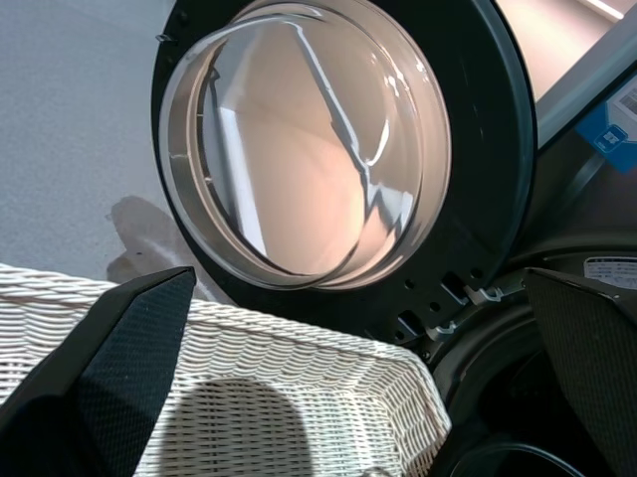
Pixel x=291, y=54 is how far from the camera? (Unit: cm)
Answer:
32.7
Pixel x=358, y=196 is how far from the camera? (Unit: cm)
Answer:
33.7
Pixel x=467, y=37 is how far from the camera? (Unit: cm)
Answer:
27.4
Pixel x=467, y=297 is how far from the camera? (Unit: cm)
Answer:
35.9
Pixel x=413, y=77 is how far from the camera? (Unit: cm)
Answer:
29.4
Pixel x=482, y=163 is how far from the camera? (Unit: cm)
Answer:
30.1
